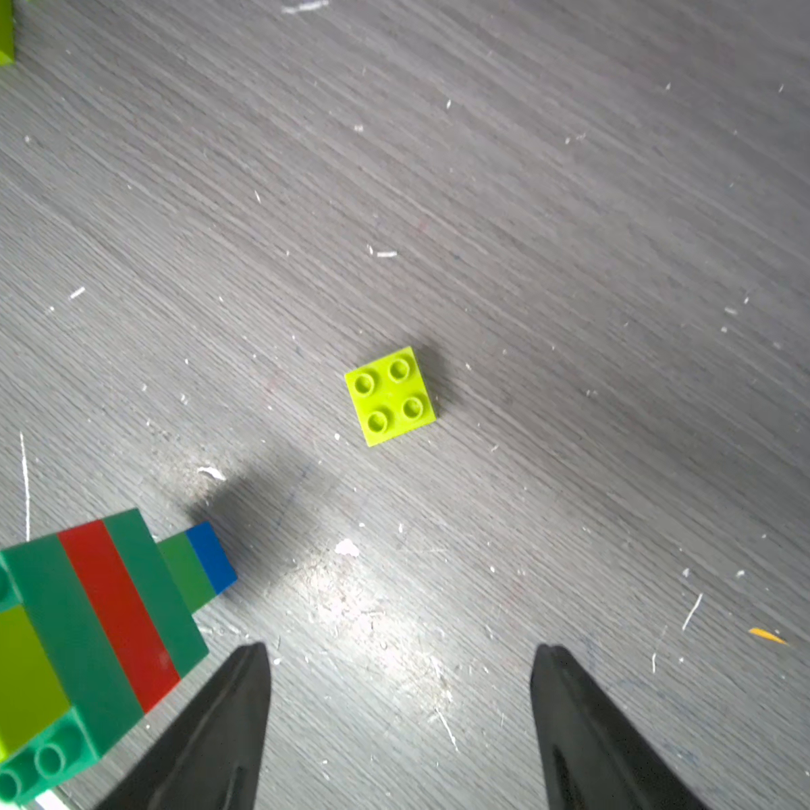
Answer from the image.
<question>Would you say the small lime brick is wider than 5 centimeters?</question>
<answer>no</answer>
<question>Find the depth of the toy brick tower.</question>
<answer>Approximately 13.2 centimeters.</answer>
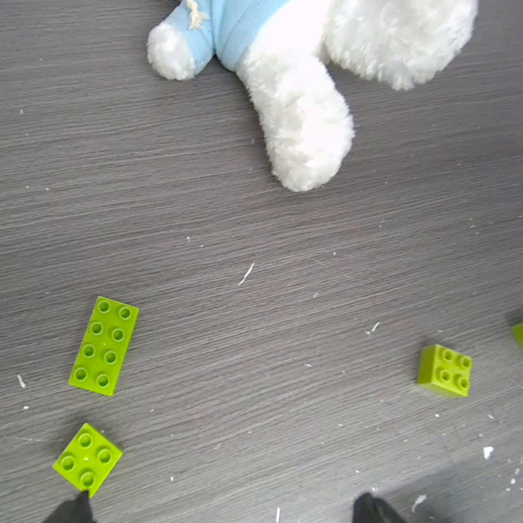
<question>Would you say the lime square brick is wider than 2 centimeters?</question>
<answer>yes</answer>
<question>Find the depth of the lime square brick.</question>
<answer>Approximately 23.8 centimeters.</answer>
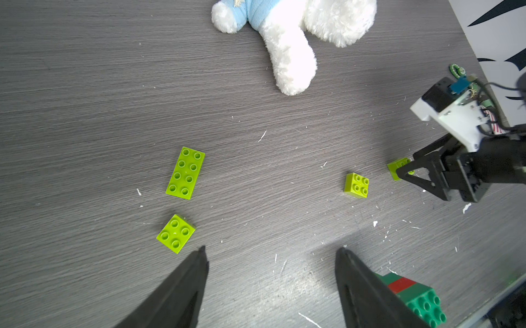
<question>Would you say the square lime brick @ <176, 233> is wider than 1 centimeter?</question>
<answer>yes</answer>
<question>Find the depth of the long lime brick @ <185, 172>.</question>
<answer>Approximately 25.1 centimeters.</answer>
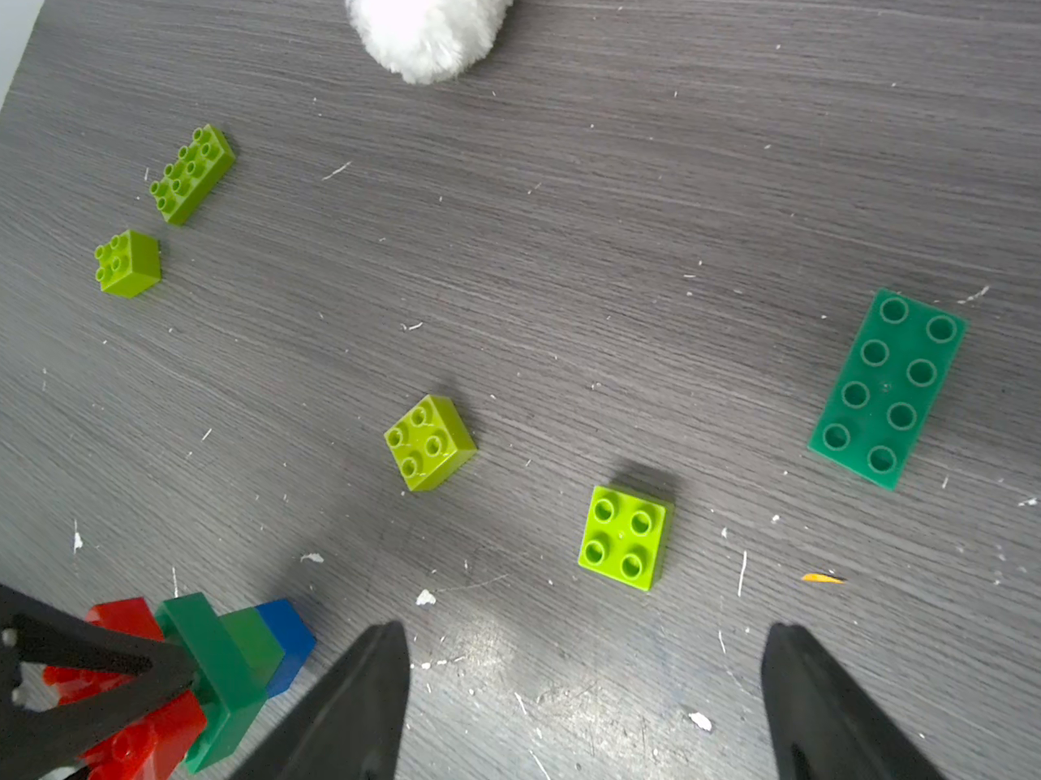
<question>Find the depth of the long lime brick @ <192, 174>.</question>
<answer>Approximately 38.5 centimeters.</answer>
